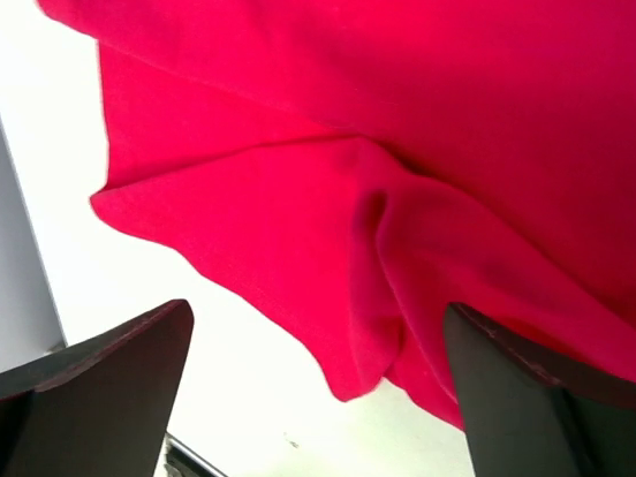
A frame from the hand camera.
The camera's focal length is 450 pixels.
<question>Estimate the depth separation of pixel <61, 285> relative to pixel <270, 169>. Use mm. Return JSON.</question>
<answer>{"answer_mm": 207}</answer>
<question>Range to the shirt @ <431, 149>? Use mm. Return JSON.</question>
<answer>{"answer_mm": 171}</answer>
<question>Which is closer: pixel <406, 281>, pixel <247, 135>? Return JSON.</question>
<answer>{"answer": "pixel <406, 281>"}</answer>
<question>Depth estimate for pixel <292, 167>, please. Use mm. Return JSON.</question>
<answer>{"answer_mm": 210}</answer>
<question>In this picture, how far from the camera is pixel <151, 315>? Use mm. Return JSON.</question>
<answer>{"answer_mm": 130}</answer>
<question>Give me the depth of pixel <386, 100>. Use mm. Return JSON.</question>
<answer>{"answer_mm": 170}</answer>
